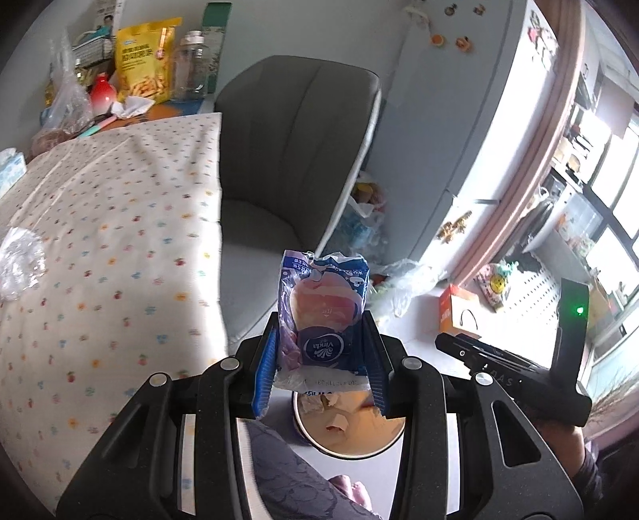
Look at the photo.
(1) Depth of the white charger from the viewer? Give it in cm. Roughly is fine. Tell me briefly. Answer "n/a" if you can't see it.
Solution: n/a
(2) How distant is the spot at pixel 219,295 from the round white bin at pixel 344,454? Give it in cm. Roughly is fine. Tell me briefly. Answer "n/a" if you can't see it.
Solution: Looks like 41 centimeters.
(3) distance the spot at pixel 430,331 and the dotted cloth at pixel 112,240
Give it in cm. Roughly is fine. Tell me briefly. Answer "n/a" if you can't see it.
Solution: The distance is about 120 centimeters.
